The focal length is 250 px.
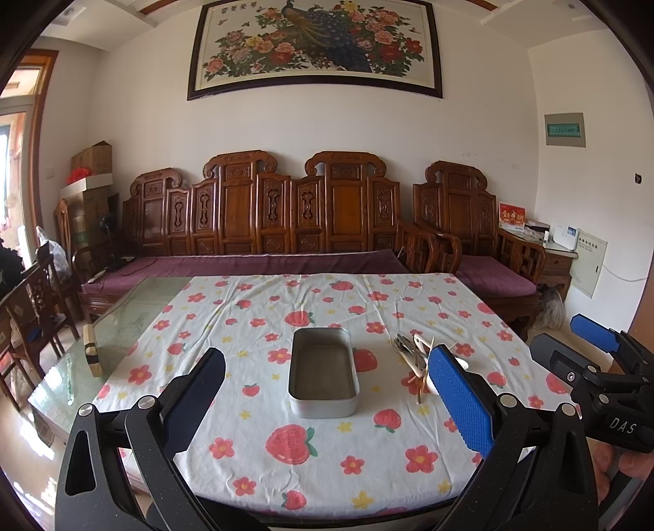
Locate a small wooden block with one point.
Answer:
(92,349)

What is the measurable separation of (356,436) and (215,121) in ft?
6.118

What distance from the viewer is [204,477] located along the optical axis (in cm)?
25.7

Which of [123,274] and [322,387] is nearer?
[322,387]

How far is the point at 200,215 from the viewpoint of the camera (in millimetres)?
1522

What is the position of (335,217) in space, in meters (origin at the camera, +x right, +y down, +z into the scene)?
(0.055, -0.380, 1.549)

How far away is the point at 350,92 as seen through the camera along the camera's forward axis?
4.346ft

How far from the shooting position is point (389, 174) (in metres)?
1.541

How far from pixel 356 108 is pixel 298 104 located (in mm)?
381

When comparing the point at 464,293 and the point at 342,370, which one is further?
the point at 464,293

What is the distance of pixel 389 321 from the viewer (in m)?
0.675

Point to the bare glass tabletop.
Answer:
(135, 314)

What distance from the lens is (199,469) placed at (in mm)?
267

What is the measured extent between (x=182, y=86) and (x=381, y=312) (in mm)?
2017

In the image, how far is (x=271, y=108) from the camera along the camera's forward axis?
1356 mm

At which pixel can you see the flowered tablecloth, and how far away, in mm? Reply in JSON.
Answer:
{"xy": [262, 449], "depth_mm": 324}

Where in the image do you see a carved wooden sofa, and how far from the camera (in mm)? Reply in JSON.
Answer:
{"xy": [262, 228], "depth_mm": 1547}

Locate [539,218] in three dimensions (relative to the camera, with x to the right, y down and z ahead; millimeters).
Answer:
(1857, -518, 1562)

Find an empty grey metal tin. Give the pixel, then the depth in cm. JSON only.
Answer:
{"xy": [323, 372], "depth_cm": 49.9}

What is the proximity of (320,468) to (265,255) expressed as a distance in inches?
52.61

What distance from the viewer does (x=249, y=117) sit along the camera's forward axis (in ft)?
4.504

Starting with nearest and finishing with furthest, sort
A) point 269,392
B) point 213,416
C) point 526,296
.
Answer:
point 213,416 < point 269,392 < point 526,296
